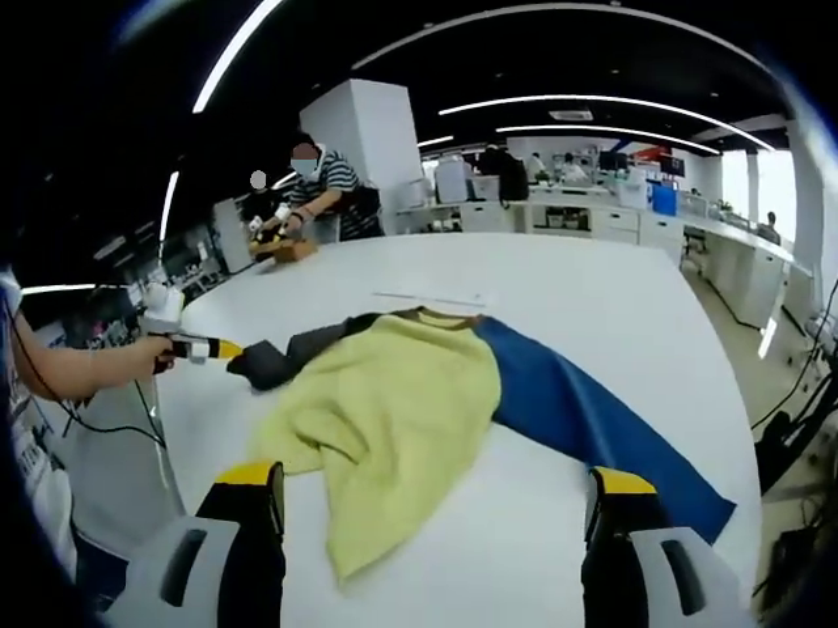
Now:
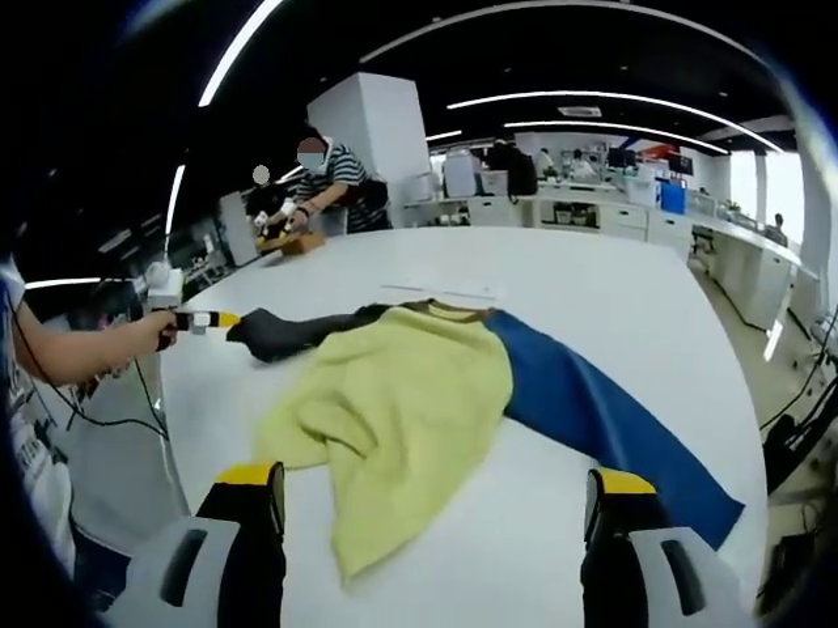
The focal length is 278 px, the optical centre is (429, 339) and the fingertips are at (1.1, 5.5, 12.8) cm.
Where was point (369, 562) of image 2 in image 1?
[363, 563]
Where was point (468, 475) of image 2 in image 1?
[457, 480]
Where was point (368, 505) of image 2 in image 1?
[361, 509]
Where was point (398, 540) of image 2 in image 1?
[390, 543]
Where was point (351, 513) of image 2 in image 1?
[345, 517]
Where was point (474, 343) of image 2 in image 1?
[464, 350]
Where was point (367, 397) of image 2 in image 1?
[358, 404]
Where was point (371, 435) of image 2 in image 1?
[362, 441]
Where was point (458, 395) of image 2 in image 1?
[448, 402]
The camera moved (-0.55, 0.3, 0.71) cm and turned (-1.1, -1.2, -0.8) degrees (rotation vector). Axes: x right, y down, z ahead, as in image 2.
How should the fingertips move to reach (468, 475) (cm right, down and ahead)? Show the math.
Match in image 1: (457, 480)
Lens distortion: small
Corrected for the turn = (457, 480) rotated by (1.1, 1.2, 0.8) degrees = (461, 474)
Parallax in x = 461 − 468 = -7 px, too small to triangulate
Depth by eye ≈ 22.0 cm
Right of the camera ≈ 3.3 cm
Down from the camera ≈ 11.9 cm
Offset = (right, down, depth) − fingertips = (3.3, 11.9, 22.0) − (1.1, 5.5, 12.8) = (2.2, 6.4, 9.2) cm
Between the fingers? no
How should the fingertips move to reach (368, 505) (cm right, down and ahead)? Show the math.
Match in image 1: (361, 509)
Lens distortion: too large to triangulate
Depth by eye ≈ 20.0 cm
Right of the camera ≈ -5.1 cm
Down from the camera ≈ 14.1 cm
Offset = (right, down, depth) − fingertips = (-5.1, 14.1, 20.0) − (1.1, 5.5, 12.8) = (-6.2, 8.6, 7.2) cm
Between the fingers? no
